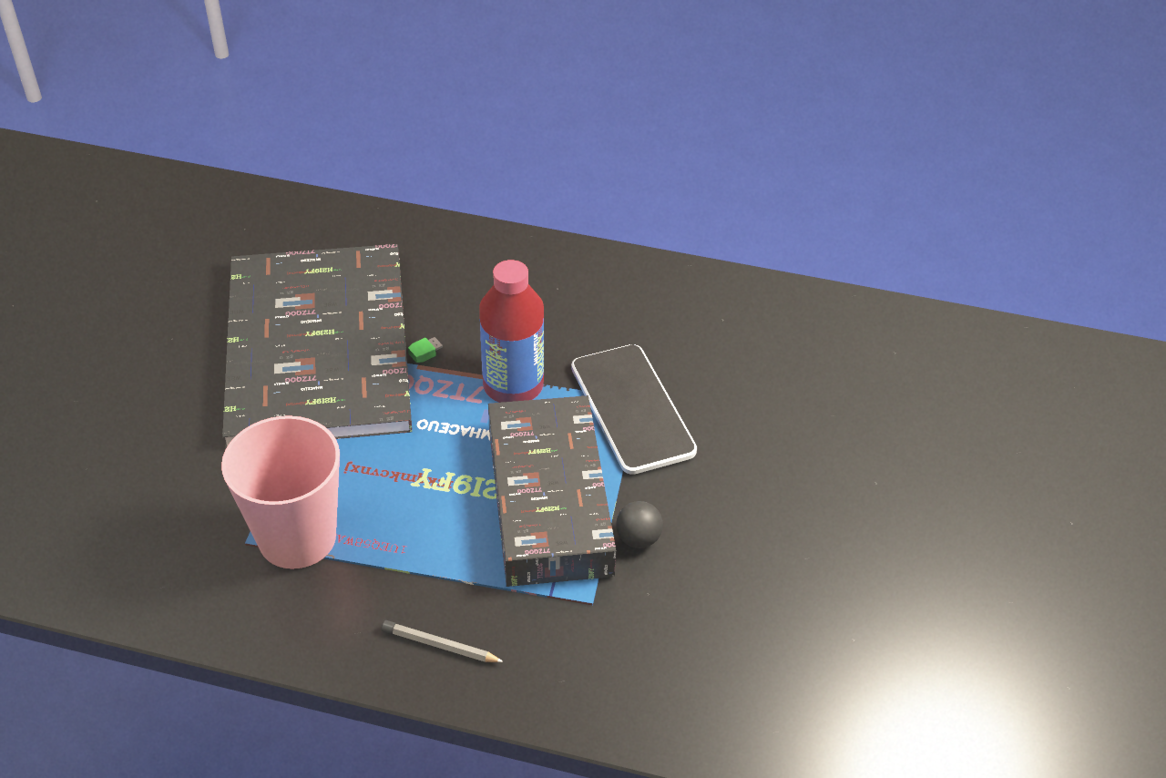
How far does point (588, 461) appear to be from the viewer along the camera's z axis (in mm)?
1183

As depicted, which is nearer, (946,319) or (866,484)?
(866,484)

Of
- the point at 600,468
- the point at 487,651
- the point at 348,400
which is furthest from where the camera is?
the point at 348,400

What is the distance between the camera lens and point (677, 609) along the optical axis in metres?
1.129

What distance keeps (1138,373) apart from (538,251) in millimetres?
598

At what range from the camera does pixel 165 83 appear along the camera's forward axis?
280.6 cm

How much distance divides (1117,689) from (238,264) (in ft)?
2.915

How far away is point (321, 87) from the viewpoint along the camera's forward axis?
110.57 inches

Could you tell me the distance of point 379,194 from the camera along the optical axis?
2.576 metres

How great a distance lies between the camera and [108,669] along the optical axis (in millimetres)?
1871

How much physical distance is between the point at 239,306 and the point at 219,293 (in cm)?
5.2

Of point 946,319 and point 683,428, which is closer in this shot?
point 683,428

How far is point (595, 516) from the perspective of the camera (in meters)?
1.143

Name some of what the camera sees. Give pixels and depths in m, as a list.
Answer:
- ball (639,524): 1.143 m
- cup (282,475): 1.158 m

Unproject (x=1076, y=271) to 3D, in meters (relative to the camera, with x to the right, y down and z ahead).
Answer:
(0.878, -0.210, 2.470)

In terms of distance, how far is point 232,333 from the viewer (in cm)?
130.9

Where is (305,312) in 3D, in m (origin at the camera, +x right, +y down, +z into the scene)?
(-0.266, -0.074, 1.331)

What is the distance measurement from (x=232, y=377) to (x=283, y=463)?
0.157 metres
